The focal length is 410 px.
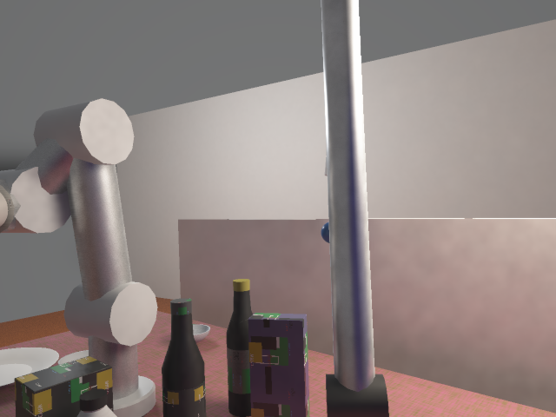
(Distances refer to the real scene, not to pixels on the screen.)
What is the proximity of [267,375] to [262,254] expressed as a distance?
0.636 m

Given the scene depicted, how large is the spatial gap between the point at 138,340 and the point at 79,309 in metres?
0.114

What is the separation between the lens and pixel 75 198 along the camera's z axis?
2.270 ft

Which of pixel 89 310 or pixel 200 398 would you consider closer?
pixel 200 398

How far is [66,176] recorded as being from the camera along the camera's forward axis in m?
0.688

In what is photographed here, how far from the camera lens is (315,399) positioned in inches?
30.44

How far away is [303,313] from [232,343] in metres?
0.501

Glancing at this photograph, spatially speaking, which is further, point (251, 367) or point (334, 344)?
point (251, 367)

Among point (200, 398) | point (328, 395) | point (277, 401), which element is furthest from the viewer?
point (277, 401)

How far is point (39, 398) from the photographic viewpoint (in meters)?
0.481

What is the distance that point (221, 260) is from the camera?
142.5 cm

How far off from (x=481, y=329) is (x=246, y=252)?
2.352 feet

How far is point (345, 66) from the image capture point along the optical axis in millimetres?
539

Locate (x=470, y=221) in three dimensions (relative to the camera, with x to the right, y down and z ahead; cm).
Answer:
(41.1, 2.7, 88.6)

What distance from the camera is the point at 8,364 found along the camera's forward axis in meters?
0.992

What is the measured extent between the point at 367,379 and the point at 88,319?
47.7 centimetres

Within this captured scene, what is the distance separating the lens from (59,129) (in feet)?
2.181

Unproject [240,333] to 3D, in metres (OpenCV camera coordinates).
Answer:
(-0.065, 0.216, 0.718)

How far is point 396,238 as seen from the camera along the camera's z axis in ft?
3.275

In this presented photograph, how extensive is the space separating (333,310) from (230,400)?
1.073 feet

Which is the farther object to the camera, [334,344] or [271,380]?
[271,380]

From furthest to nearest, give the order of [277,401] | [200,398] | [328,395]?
[277,401] > [200,398] > [328,395]

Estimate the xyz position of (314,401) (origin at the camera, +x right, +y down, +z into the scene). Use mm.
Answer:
(66, 356, 763)
